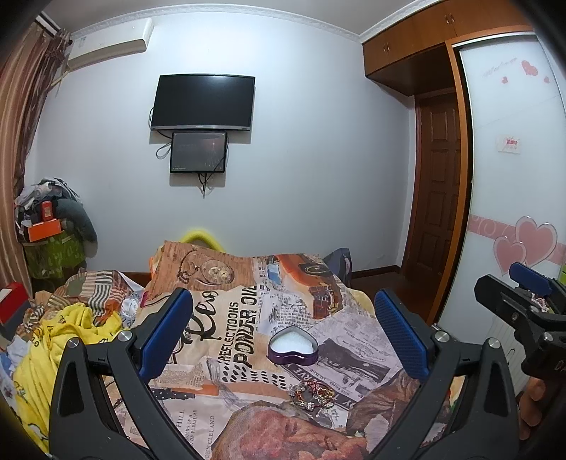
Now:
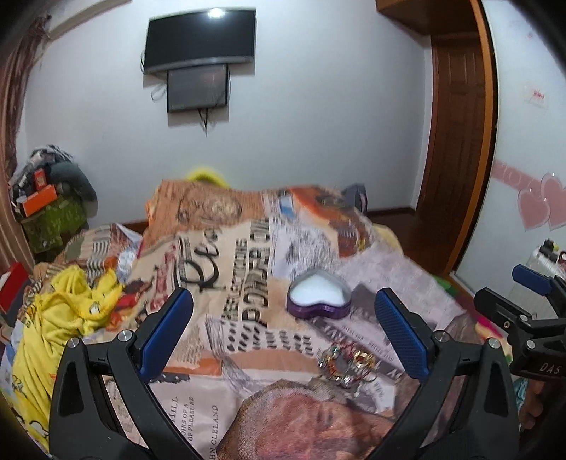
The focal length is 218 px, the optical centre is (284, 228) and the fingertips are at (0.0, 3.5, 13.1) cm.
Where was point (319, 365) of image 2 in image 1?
[289, 395]
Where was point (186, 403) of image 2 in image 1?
[191, 414]
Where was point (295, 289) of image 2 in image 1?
[275, 341]
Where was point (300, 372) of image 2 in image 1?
[274, 397]
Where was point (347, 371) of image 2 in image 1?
[311, 400]
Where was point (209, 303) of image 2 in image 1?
[208, 349]
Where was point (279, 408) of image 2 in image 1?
[258, 418]
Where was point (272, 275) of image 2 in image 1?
[257, 331]
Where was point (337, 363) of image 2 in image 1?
[303, 395]
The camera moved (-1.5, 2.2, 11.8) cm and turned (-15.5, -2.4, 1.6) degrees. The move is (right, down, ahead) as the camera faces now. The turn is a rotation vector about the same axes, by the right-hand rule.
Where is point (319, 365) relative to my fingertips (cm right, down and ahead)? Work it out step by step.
In image 1: (289, 395)
Lens distortion: too large to triangulate
Estimated depth ≈ 23.3 cm
Right of the camera ≈ 4.4 cm
Down from the camera ≈ 17.3 cm
From the fingertips = (right, down, depth) − fingertips = (4.4, 17.3, 23.3) − (0.0, 3.5, 13.1) = (4.4, 13.8, 10.2) cm
Between the fingers? no
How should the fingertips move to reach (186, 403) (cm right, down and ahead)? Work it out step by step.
In image 1: (191, 414)
Lens distortion: too large to triangulate
Estimated depth ≈ 15.0 cm
Right of the camera ≈ -9.9 cm
Down from the camera ≈ 17.8 cm
From the fingertips = (right, down, depth) − fingertips = (-9.9, 17.8, 15.0) − (0.0, 3.5, 13.1) = (-9.9, 14.3, 1.9) cm
Between the fingers? no
